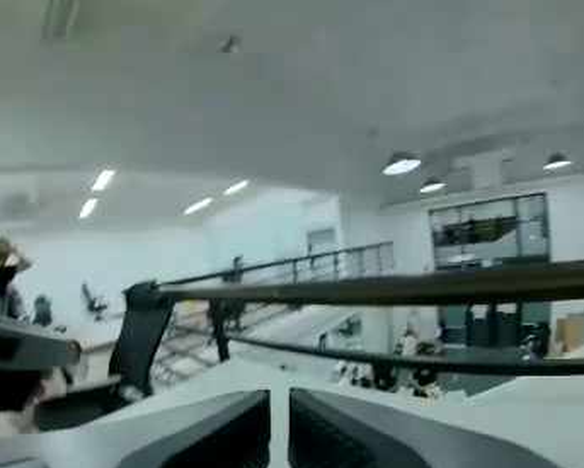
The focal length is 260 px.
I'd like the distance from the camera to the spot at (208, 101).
approximately 116.8 inches
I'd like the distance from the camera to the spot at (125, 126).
approximately 93.4 inches
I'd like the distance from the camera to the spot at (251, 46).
approximately 104.6 inches
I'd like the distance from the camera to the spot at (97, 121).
approximately 85.1 inches
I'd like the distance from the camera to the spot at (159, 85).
approximately 99.1 inches
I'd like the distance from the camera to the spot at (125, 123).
approximately 93.2 inches
